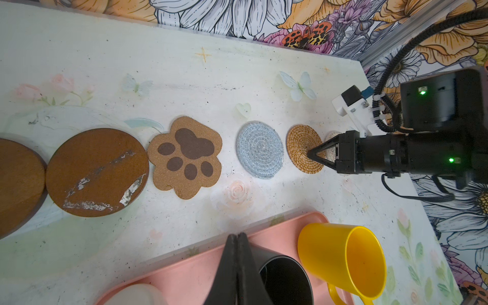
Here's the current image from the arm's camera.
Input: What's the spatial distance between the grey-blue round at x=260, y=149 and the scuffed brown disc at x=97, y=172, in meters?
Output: 0.252
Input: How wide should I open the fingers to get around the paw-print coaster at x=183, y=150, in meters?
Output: 0.118
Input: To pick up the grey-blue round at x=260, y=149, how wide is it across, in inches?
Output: 4.2
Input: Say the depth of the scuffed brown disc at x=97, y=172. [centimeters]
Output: 22.2
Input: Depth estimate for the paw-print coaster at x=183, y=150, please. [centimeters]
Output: 27.8
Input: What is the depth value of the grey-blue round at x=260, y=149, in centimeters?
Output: 33.4
